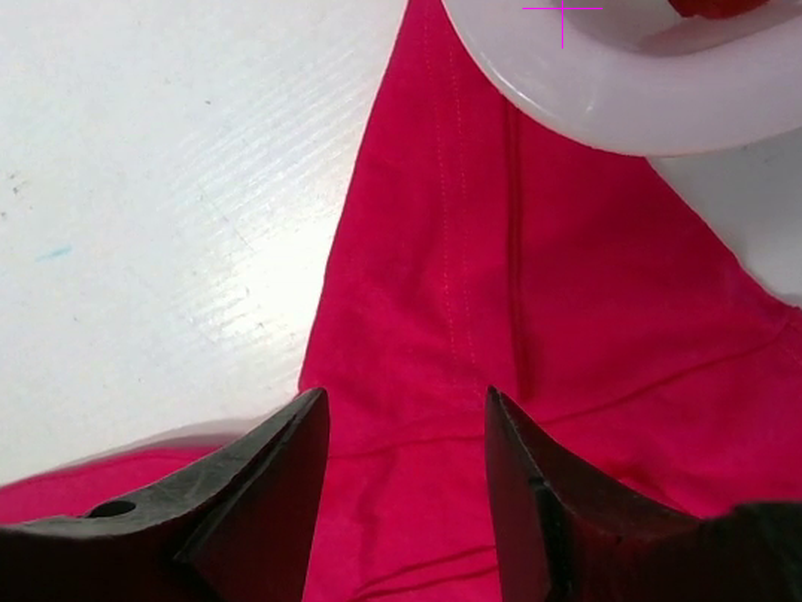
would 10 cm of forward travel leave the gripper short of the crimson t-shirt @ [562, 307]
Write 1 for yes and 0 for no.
0
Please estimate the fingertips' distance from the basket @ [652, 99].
Around 9.1 cm.
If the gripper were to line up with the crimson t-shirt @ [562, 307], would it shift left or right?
Right.
